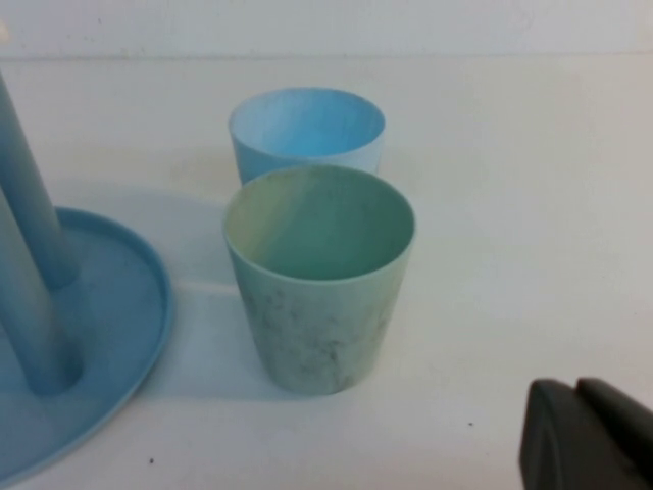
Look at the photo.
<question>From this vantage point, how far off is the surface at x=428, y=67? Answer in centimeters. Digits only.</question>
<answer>55.7</answer>
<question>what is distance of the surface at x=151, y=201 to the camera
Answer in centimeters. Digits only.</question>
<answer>39.9</answer>
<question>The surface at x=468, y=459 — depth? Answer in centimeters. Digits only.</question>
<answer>26.8</answer>
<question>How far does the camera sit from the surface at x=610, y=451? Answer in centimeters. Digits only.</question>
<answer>8.9</answer>
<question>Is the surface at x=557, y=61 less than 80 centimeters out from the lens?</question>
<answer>yes</answer>
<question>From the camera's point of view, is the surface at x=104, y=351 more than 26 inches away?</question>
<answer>no</answer>
